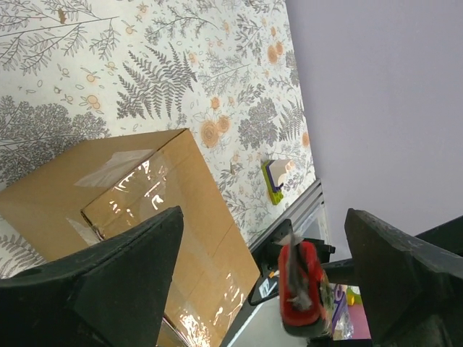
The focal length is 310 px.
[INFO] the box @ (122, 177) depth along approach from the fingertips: 58 mm
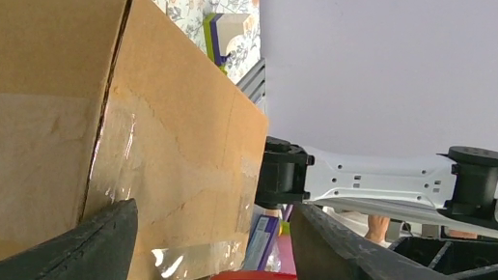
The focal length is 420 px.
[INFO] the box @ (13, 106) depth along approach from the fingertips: 23 mm
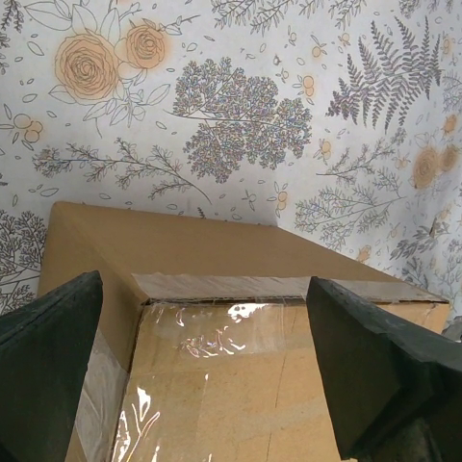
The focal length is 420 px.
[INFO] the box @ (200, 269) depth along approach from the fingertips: 27 mm
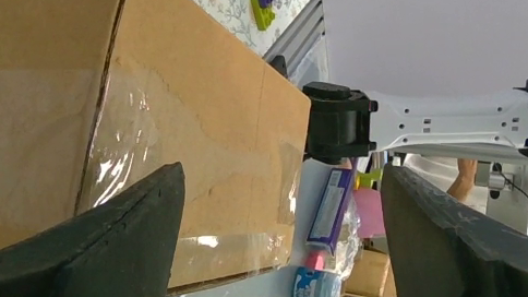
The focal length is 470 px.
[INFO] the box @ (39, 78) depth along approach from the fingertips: 25 mm
